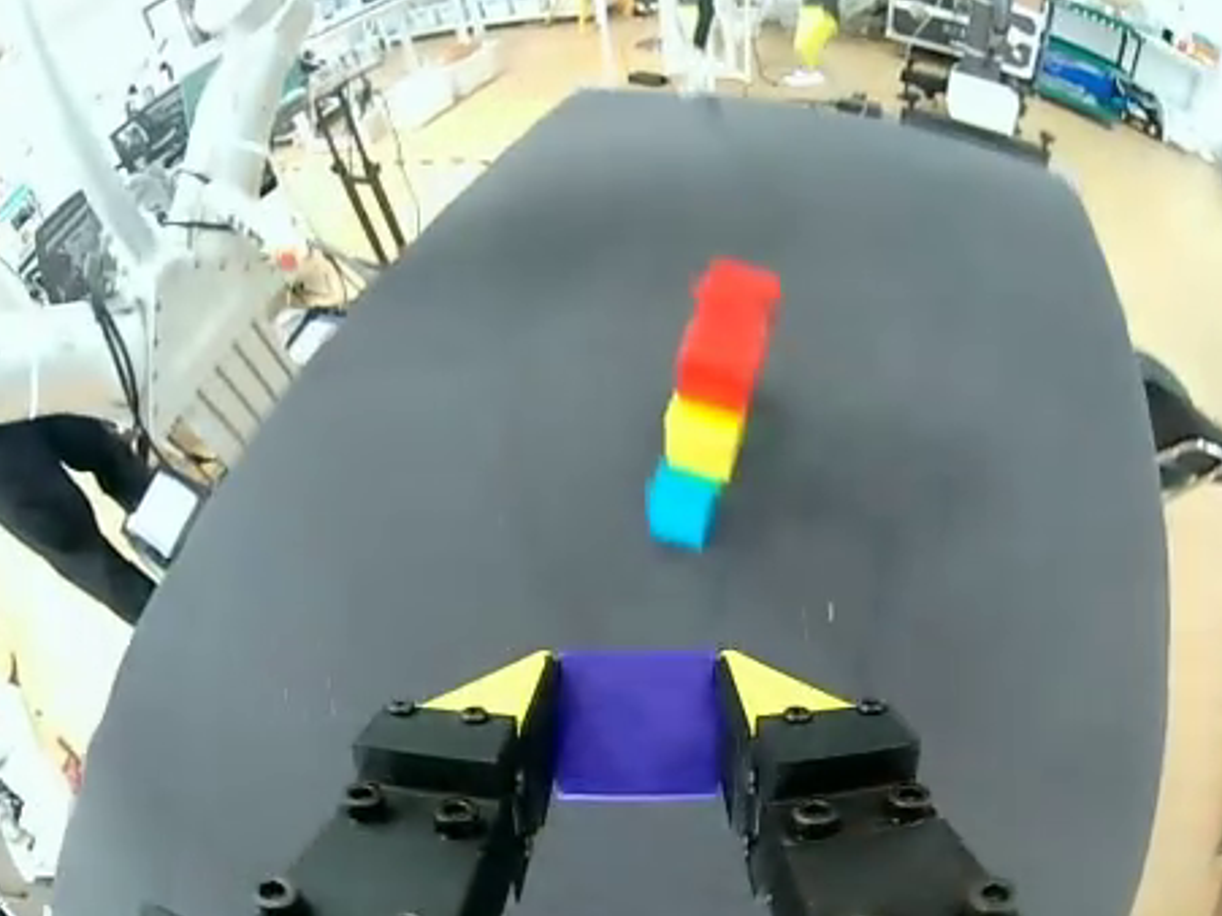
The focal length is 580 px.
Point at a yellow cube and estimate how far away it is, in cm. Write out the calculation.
Position in the image: (703, 437)
Opposite edges: (666, 429), (739, 450)
Span in the image = sqrt((739 - 666)^2 + (450 - 429)^2) = 76 px
True span ≈ 3.3 cm
Distance from the camera = focal length * true span / span in the image = 580 * 3.3 / 76 = 25.2 cm
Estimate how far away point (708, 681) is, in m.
0.106
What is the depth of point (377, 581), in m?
0.309
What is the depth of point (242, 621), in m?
0.295
